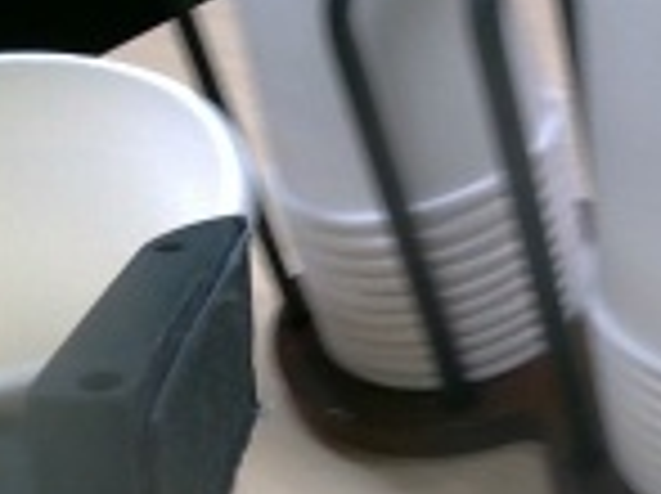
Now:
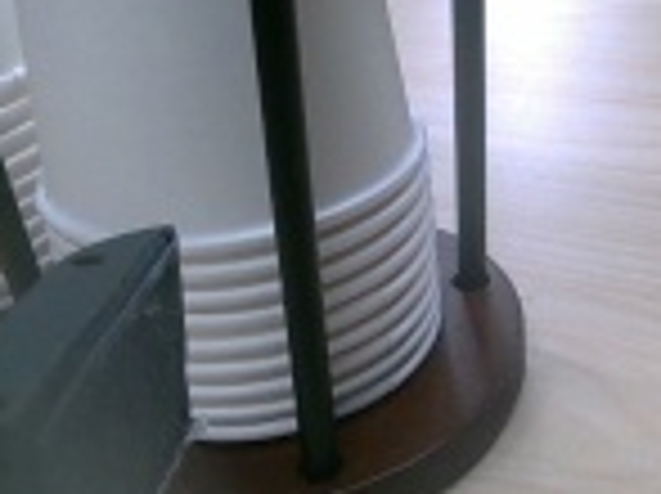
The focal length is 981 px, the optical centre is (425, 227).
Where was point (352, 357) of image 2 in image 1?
out of view
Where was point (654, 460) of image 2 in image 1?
out of view
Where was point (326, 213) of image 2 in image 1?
out of view
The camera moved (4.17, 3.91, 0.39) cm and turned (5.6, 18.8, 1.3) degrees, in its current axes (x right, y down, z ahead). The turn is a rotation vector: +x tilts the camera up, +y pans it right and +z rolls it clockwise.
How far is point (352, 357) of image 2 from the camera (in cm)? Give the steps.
In image 1: out of view, so can't triangulate
Estimated depth: about 18.1 cm
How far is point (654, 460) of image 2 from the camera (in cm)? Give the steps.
In image 1: out of view, so can't triangulate
Estimated depth: about 18.7 cm
